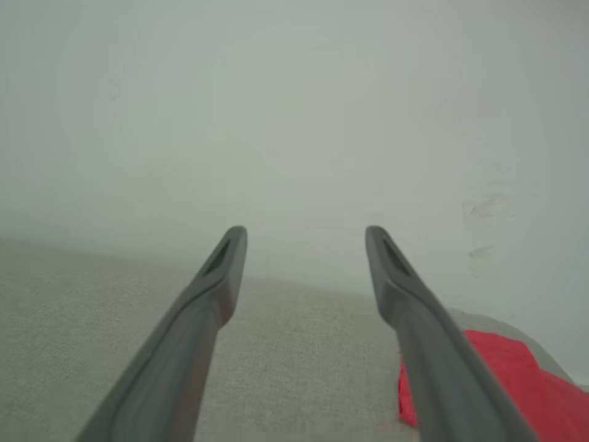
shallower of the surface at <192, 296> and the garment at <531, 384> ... The surface at <192, 296>
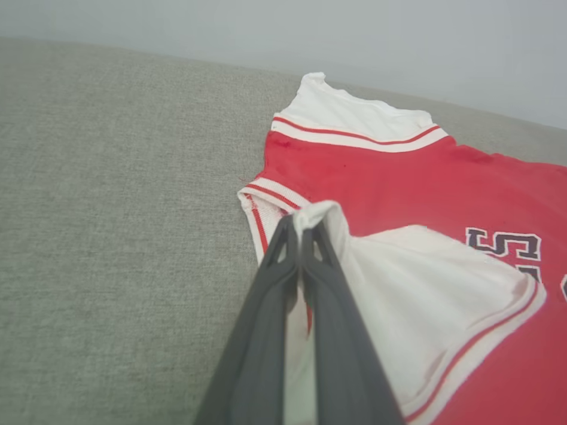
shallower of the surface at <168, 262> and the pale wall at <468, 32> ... The surface at <168, 262>
